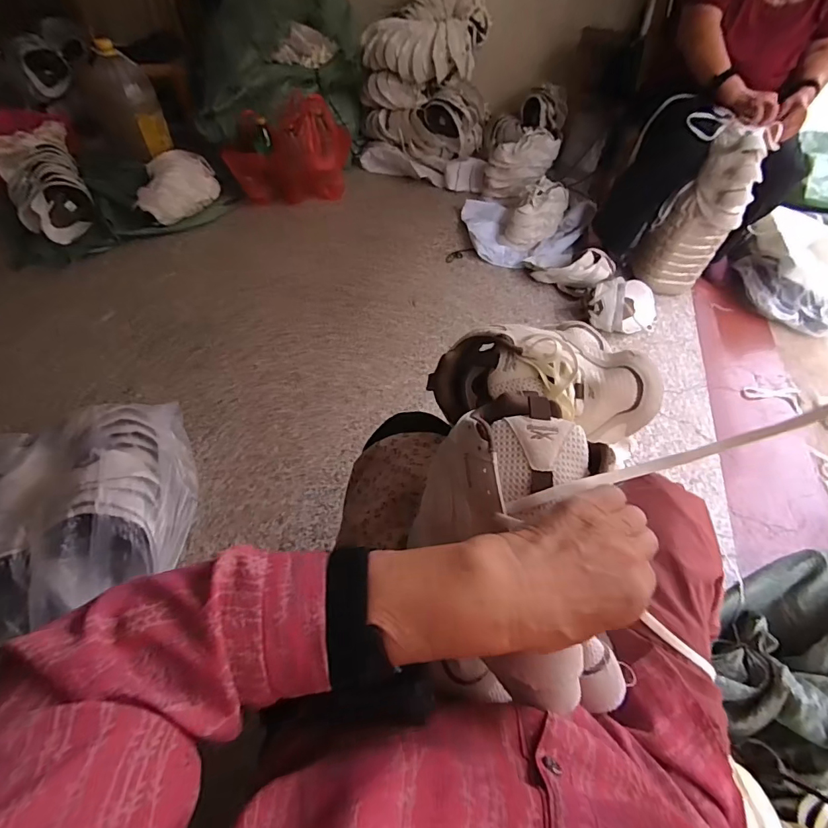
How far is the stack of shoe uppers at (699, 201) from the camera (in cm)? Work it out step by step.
Edges: (766, 128), (650, 289)
Physical size: about 54.2 cm
Size in the image = sqrt((766 - 650)^2 + (289 - 128)^2) = 198 px
Focal length: about 450 px
Distance from the camera = focal length * physical size / size in the image = 450 * 54.2 / 198 = 123.2 cm
